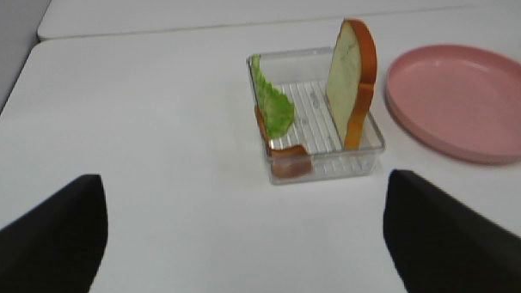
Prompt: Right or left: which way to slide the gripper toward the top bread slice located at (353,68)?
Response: right

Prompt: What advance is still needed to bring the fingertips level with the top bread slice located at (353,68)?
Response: about 13.9 inches

